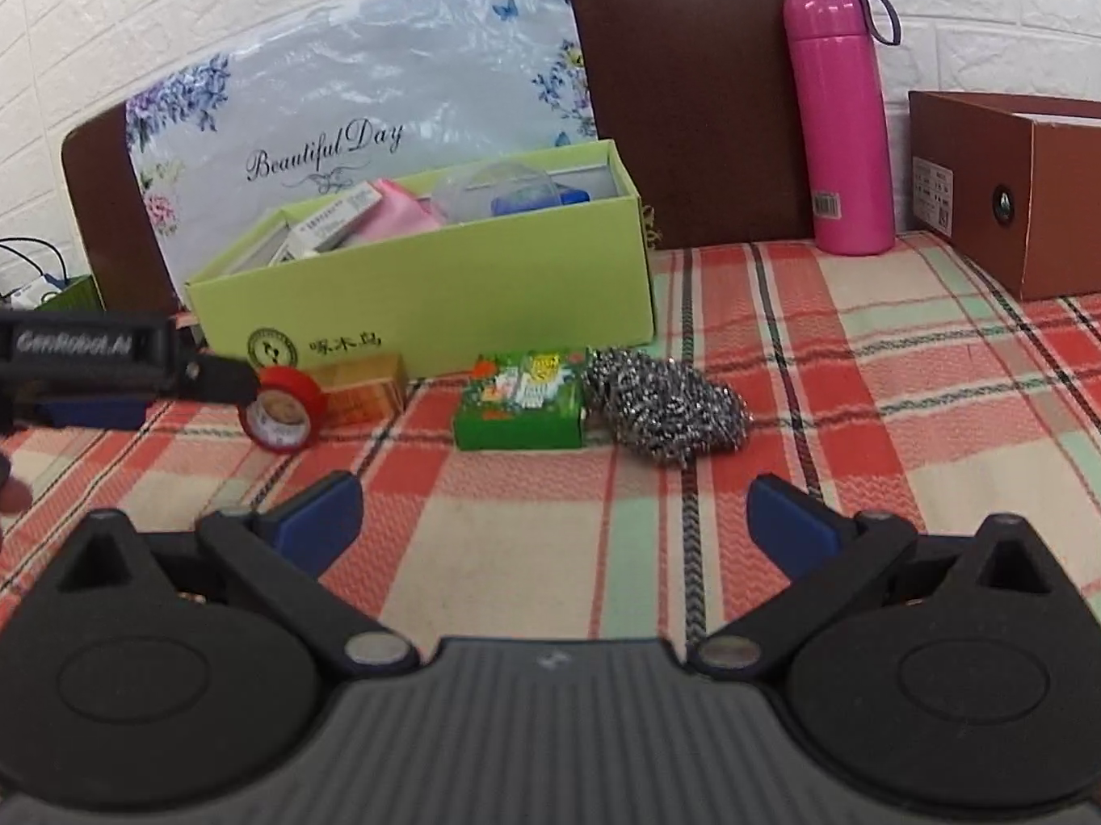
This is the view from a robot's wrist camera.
(1) With pixel x growing to the right, is the x of the green packet at (517,399) minus the x of the pink flask at (831,27) negative or positive?
Solution: Negative
(2) Which object has less sideways clearance from the picture's right border, the pink flask at (831,27) or the green packet at (517,399)?
Solution: The pink flask
